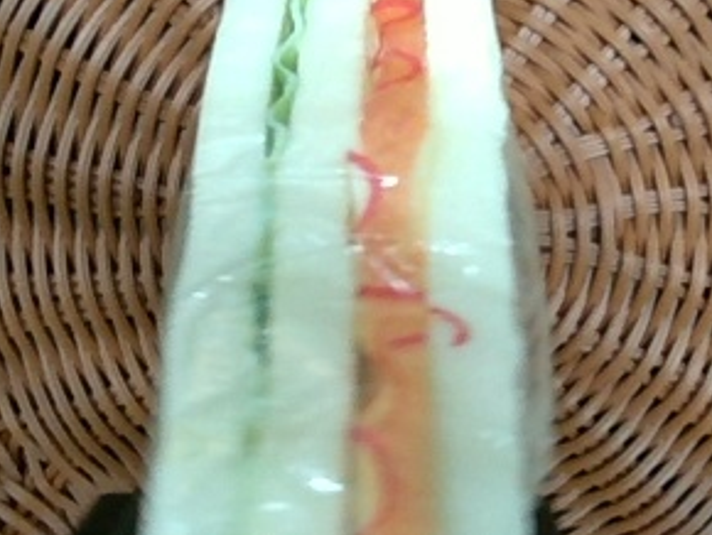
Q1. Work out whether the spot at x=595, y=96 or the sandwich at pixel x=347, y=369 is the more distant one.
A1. The spot at x=595, y=96

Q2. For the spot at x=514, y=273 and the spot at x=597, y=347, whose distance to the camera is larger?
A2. The spot at x=597, y=347

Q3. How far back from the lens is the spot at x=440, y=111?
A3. 14.2 cm

